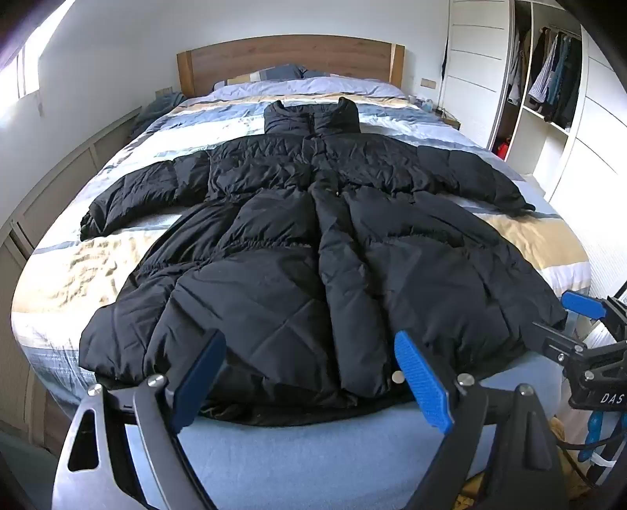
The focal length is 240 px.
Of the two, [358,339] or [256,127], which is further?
[256,127]

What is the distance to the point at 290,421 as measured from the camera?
179mm

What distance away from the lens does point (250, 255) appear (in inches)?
10.17

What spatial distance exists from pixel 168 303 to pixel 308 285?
0.141 meters

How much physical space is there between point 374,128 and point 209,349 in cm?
90.7

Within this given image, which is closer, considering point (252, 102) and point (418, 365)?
point (418, 365)

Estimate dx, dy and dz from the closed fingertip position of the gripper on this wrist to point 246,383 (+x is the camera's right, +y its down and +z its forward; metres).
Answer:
(-0.047, 0.050, 0.026)

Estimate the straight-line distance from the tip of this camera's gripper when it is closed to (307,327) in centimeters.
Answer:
6.3

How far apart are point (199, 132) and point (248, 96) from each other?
766mm

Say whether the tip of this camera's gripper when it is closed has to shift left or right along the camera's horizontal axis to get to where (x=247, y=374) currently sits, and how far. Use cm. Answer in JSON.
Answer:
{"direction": "left", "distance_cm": 4.6}

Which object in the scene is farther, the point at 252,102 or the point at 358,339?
the point at 252,102

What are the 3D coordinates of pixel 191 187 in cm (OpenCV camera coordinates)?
(-23.3, -15.4, 41.5)

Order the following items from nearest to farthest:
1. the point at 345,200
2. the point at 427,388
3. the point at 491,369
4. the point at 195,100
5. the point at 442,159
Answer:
the point at 427,388
the point at 491,369
the point at 345,200
the point at 442,159
the point at 195,100

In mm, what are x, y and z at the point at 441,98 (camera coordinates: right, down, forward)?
(1268, -1624, 1667)

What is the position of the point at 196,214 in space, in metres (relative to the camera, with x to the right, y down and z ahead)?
(-0.180, -0.081, 0.344)

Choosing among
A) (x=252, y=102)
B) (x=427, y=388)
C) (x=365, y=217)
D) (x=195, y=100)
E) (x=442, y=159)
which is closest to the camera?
(x=427, y=388)

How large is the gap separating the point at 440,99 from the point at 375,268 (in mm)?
2459

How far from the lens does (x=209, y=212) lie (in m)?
0.332

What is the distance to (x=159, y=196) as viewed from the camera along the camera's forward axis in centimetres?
39.2

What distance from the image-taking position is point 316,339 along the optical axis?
18.5 centimetres

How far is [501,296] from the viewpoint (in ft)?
0.739

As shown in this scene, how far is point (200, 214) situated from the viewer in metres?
0.330

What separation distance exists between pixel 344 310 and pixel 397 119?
111.4 cm

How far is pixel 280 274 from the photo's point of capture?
23.1 cm

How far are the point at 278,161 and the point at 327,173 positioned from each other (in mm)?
120

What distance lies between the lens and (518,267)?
0.270 meters

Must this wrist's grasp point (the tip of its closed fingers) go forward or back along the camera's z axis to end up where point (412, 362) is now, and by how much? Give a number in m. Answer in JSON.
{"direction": "back", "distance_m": 0.040}
